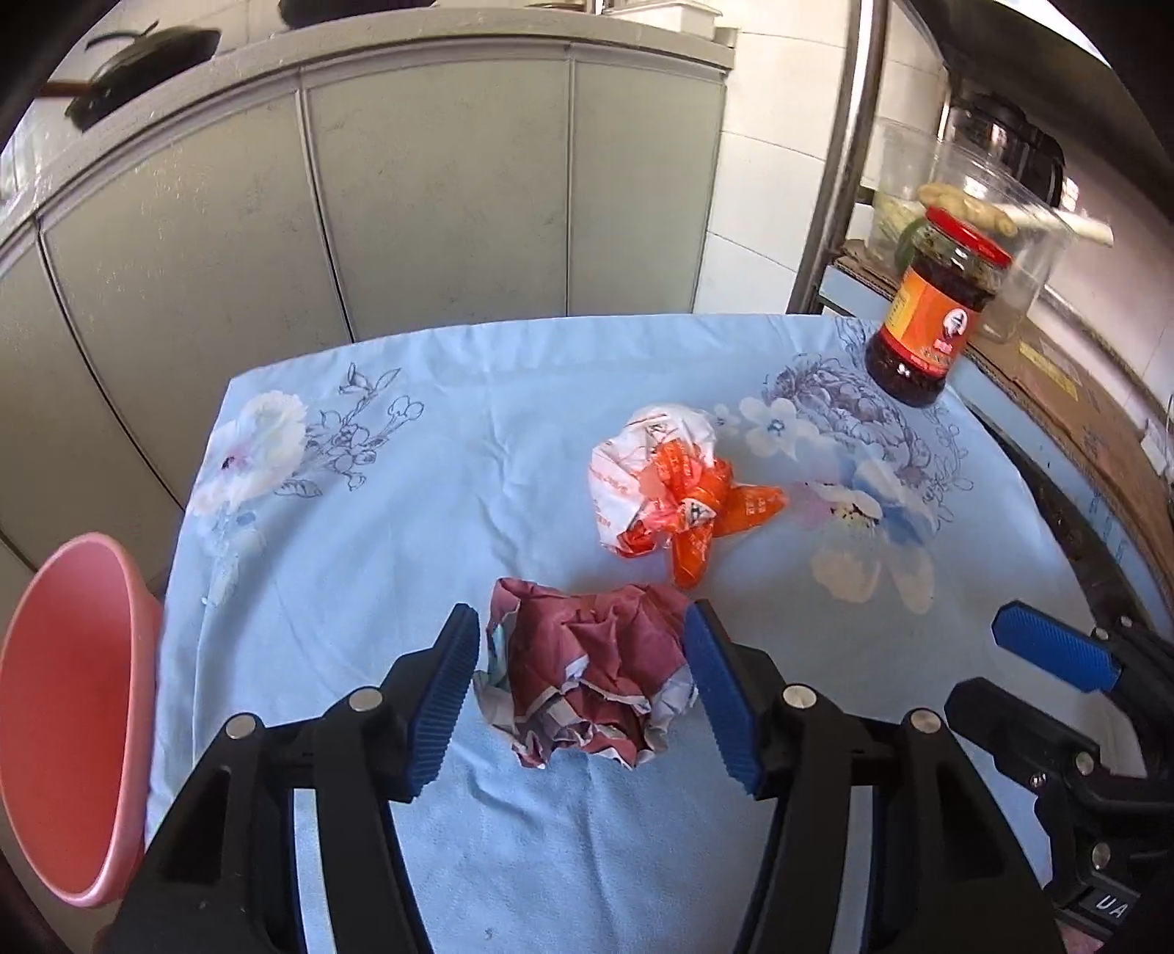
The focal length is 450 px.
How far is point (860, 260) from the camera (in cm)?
33.4
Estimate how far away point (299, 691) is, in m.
0.131
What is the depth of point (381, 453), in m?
0.202
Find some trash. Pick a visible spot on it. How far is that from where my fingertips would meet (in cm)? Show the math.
Where the fingertips would meet: pixel (583, 616), depth ≈ 13.1 cm
Trash: pixel (658, 481), depth ≈ 15.2 cm
Forward = object depth − fingertip depth = 15.2 − 13.1 = 2.1 cm
Right of the fingertips ≈ 2.5 cm
Down from the fingertips ≈ -4.0 cm
Straight-line distance = √(forward² + right² + down²) = √(2.1² + 2.5² + (-4.0)²) = 5.2 cm
